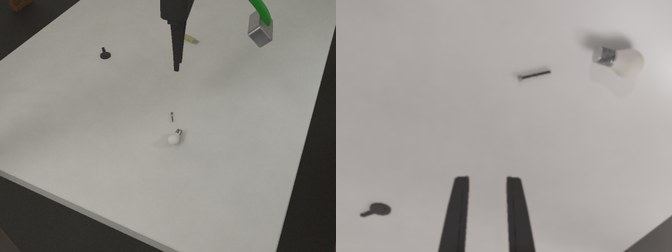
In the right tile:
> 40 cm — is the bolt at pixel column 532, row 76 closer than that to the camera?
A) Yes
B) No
A)
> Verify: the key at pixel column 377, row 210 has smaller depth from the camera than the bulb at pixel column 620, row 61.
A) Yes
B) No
B)
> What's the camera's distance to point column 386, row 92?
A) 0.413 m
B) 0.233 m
B)
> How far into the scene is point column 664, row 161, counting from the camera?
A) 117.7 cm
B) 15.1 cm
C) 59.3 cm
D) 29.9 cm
D)
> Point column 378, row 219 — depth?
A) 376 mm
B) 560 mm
A)
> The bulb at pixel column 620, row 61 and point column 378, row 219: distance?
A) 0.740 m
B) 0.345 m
B)
